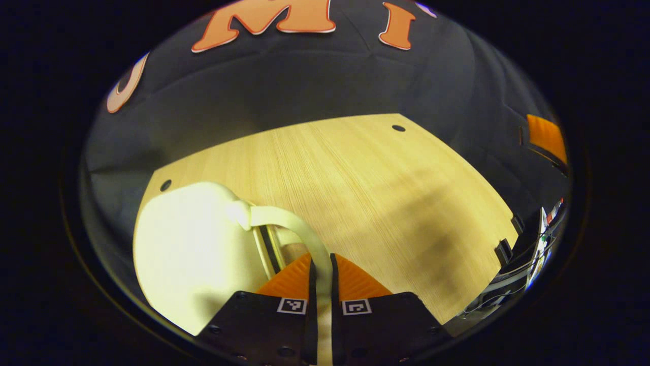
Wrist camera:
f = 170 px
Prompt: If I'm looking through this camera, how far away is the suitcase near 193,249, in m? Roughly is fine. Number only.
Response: 0.12

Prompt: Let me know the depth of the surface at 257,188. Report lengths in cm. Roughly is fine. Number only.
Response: 29

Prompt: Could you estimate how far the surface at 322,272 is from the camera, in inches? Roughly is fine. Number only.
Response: 5

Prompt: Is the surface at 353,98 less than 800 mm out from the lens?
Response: yes

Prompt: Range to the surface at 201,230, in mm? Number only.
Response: 128

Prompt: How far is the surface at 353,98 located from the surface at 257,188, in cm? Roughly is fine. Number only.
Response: 41

